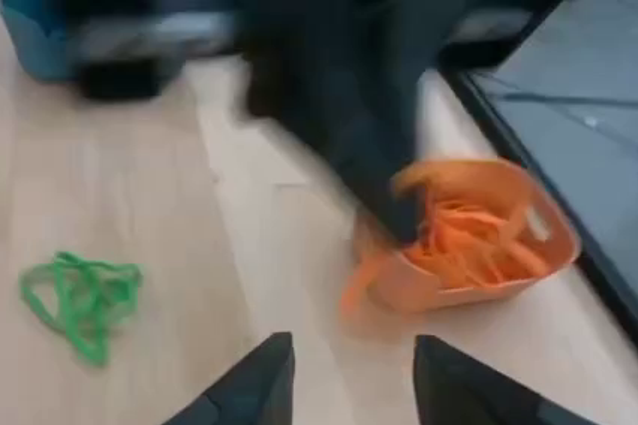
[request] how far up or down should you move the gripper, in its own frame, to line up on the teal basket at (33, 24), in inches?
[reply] Approximately 4.0 inches up.
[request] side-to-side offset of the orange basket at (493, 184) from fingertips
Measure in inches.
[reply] It's 5.6 inches right.
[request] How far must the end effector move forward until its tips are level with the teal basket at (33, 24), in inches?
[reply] I'd say 11.8 inches.
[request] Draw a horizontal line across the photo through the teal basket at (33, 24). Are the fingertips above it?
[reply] No.
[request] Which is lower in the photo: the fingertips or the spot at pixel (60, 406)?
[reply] In the photo, the spot at pixel (60, 406) appears lower than the fingertips.
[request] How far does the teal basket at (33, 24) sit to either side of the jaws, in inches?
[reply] Around 8.4 inches left.
